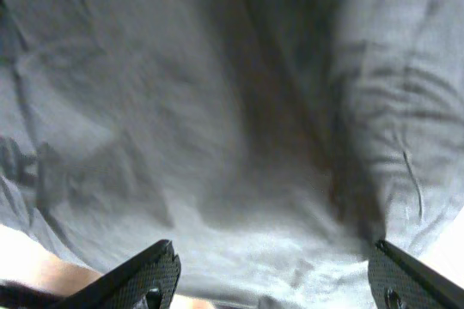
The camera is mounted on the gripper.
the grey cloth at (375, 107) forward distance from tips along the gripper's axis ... 4.5 cm
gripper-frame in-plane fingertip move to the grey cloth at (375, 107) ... right: 4.4 cm; up: 4.0 cm
